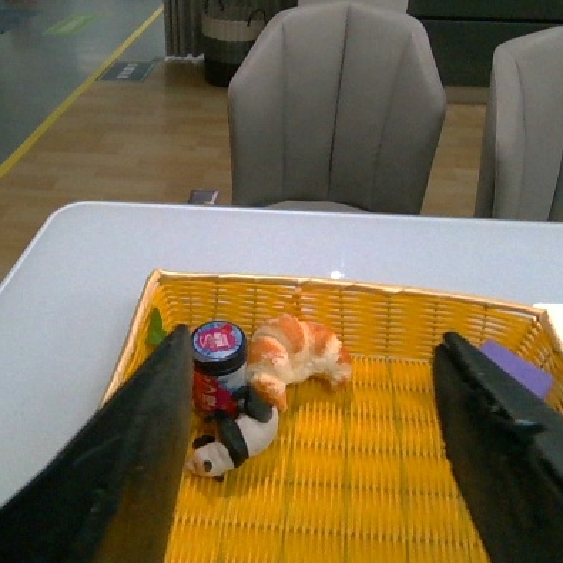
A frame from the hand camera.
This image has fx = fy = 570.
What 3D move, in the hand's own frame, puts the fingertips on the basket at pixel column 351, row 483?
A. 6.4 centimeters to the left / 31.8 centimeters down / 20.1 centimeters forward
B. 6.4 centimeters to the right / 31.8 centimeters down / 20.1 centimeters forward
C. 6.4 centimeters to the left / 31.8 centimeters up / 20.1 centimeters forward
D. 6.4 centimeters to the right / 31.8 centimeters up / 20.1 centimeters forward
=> B.
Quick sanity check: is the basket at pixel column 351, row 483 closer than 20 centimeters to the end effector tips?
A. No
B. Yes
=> A.
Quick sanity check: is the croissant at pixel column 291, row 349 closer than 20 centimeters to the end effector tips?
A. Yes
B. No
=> B.
